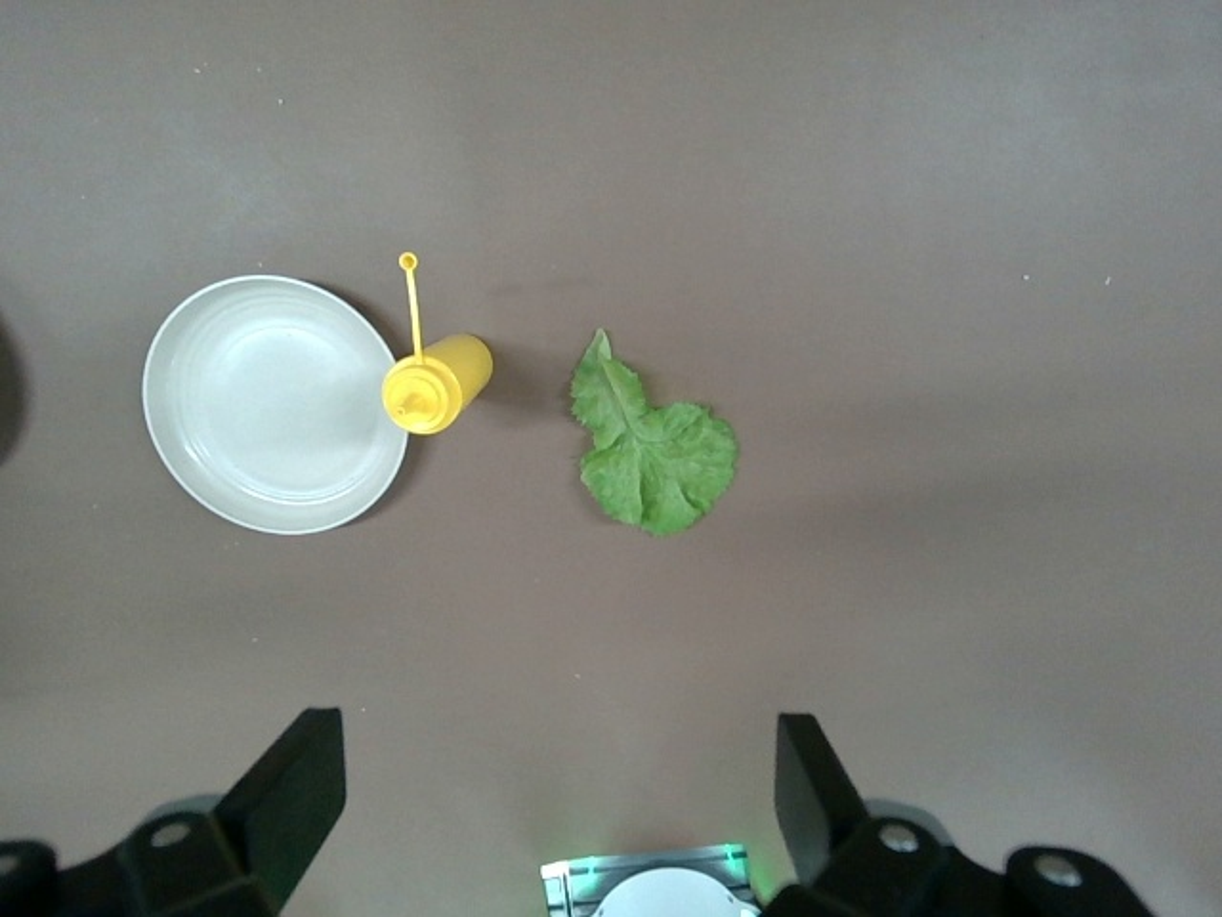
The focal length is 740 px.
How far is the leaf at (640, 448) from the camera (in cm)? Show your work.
Actual size: about 14.0 cm
Edges: (573, 398), (713, 502)
Size in the image = sqrt((713 - 573)^2 + (502 - 398)^2) = 174 px
Depth = focal length * actual size / size in the image = 740 * 14.0 / 174 = 59.5 cm
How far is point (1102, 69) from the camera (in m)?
0.520
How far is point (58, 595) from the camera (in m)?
0.613
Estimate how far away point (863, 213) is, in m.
0.544
